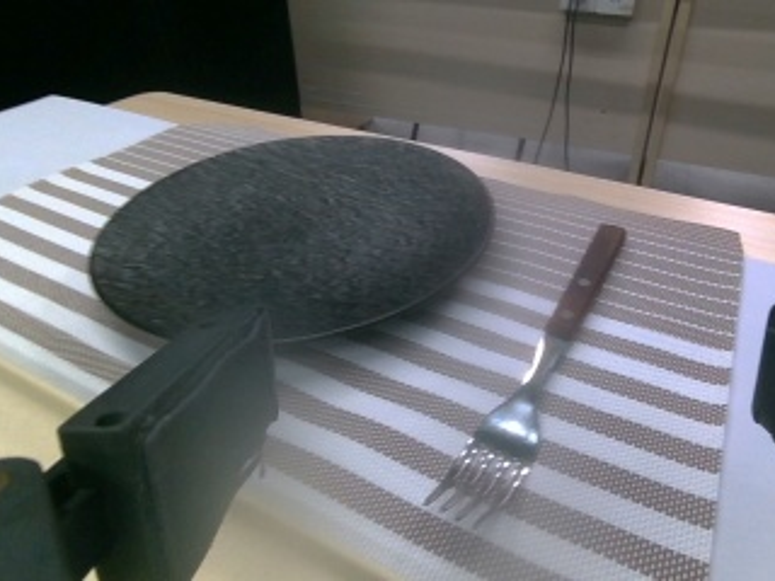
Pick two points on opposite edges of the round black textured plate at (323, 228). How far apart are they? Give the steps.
Actual span ≈ 19.8 cm
Opposite edges: (96, 249), (490, 228)
Span in the image = √((490 - 96)² + (249 - 228)²) = 395 px
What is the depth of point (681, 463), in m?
0.189
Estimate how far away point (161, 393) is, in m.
0.063
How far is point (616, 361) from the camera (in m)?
0.228
